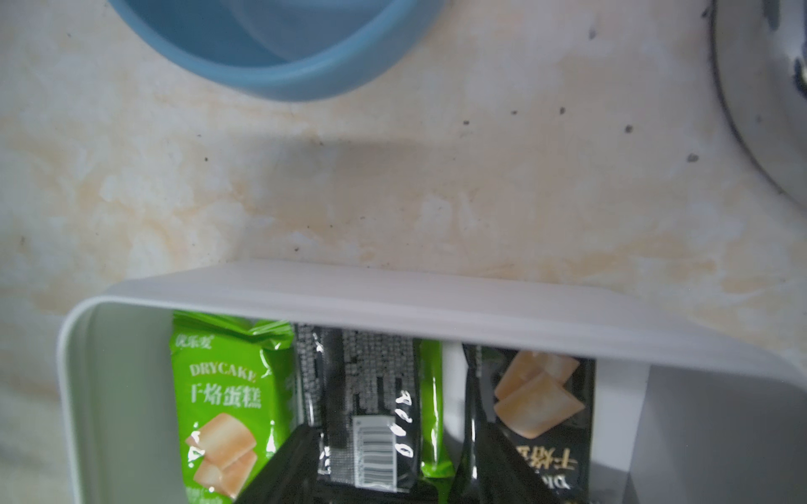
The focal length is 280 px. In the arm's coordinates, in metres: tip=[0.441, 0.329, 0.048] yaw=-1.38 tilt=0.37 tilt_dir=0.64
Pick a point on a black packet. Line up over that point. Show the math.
Black packet: at (371, 392)
Spot straight below the gripper: (401, 419)
Error right in the picture ~ -0.011 m
Error up in the picture ~ 0.008 m
Picture right, in the arm's axes = (cos(yaw), sin(yaw)) = (cos(-1.38), sin(-1.38)) = (0.190, -0.982)
Picture up, in the arm's axes = (-sin(yaw), cos(yaw)) = (0.982, 0.190)
Move = error right * picture right + error up * picture up = -0.011 * (0.190, -0.982) + 0.008 * (0.982, 0.190) = (0.006, 0.012) m
Target = tip + move = (0.441, 0.329) + (0.006, 0.012) = (0.447, 0.341) m
Length of the move = sqrt(0.006**2 + 0.012**2) = 0.013 m
Lined up before moving (within 0.02 m)? 0.013 < 0.02, so yes
